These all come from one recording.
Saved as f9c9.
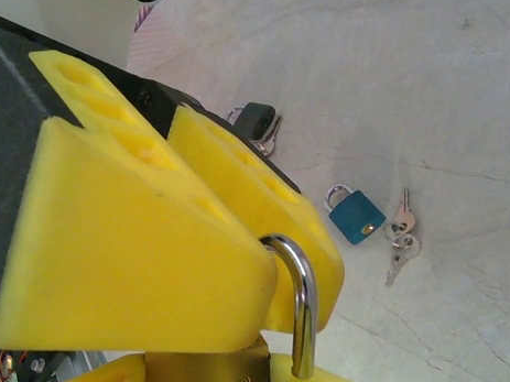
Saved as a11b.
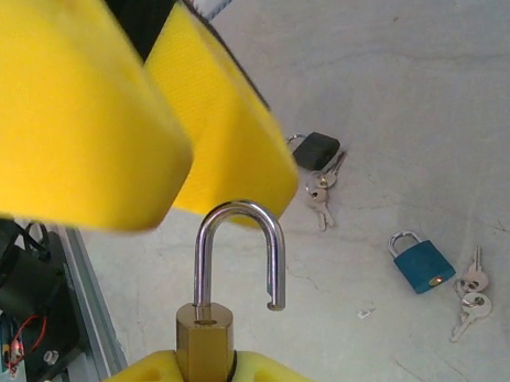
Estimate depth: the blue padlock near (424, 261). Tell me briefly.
The camera is 25.2 cm from the blue padlock near (424, 261).
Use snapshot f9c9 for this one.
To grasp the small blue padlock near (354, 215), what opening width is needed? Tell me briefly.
2.4 cm, roughly.
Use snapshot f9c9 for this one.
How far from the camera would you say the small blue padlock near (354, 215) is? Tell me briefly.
I'd estimate 25.3 cm.
